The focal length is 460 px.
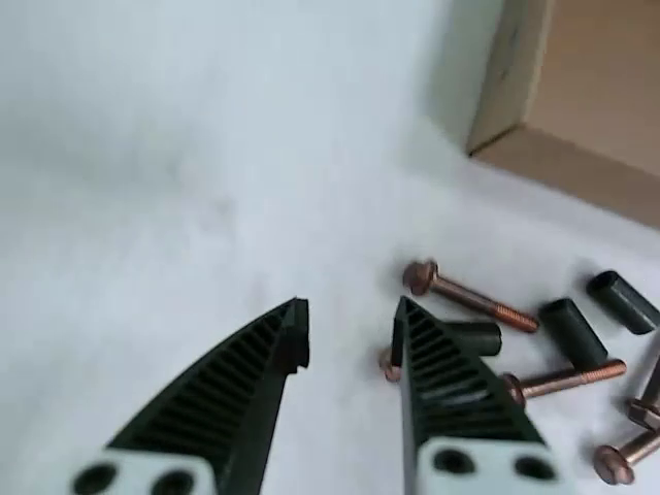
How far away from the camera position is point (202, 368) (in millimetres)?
101

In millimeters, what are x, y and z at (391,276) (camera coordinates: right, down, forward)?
(30, 15, 231)

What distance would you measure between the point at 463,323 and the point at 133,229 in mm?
160

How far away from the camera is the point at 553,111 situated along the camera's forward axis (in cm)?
25.2

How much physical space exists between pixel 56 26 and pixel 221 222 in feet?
0.405

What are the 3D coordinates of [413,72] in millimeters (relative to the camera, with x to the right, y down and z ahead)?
(43, -91, 245)

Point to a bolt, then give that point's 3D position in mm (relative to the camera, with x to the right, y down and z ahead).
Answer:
(469,297), at (67, 25, 225)

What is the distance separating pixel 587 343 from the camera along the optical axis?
0.745ft

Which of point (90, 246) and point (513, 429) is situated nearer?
point (513, 429)

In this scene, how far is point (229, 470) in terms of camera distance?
77 millimetres

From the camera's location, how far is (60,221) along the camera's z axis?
211 mm

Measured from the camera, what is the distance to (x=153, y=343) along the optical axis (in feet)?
0.696

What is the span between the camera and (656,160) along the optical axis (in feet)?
0.846

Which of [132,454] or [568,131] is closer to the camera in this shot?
[132,454]

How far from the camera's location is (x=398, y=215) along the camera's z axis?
0.234m

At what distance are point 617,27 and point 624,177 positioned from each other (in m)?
0.116

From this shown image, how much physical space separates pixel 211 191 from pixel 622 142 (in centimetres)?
22.1
